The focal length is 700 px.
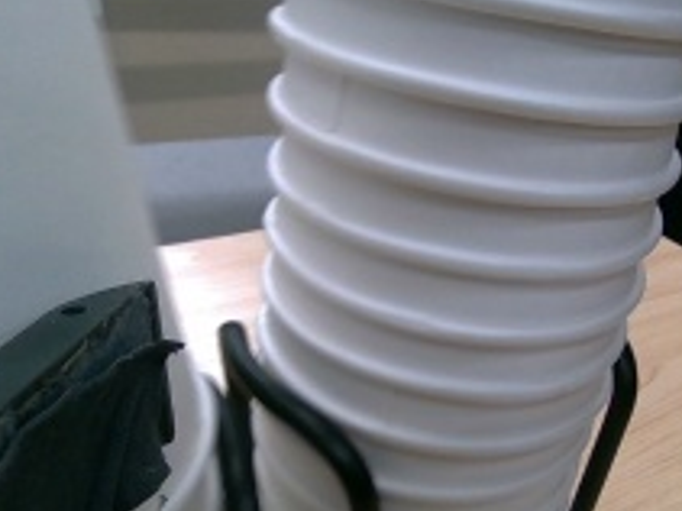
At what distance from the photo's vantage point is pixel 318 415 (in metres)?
0.14

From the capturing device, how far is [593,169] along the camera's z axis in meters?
0.12

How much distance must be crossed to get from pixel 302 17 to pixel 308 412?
7.6 centimetres

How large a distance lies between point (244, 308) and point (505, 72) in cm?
32.9

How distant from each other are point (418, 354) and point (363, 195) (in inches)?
1.24

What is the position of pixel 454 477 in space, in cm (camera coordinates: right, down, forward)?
(2.4, 4.6, 14.3)

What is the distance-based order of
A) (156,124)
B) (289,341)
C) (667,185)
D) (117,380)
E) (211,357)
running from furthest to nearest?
(156,124)
(211,357)
(289,341)
(667,185)
(117,380)

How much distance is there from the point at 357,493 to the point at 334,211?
0.188ft

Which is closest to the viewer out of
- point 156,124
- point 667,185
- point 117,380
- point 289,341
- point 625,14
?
point 117,380

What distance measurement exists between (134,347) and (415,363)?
0.06 metres

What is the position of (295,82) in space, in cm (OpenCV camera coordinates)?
(-0.8, -3.1, 13.2)

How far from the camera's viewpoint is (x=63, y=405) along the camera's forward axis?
71 millimetres

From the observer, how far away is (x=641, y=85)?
11.2cm

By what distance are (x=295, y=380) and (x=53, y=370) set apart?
0.266 feet

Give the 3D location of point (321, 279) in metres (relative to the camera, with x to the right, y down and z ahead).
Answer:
(-0.003, 0.005, 0.137)

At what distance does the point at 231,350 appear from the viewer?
0.17 m

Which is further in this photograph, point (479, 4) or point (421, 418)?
point (421, 418)

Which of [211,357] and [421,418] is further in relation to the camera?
[211,357]

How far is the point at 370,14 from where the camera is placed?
0.372 ft

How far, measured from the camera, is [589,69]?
108mm

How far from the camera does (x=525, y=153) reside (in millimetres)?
113

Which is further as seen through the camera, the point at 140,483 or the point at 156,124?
the point at 156,124

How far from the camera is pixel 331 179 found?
0.423 feet
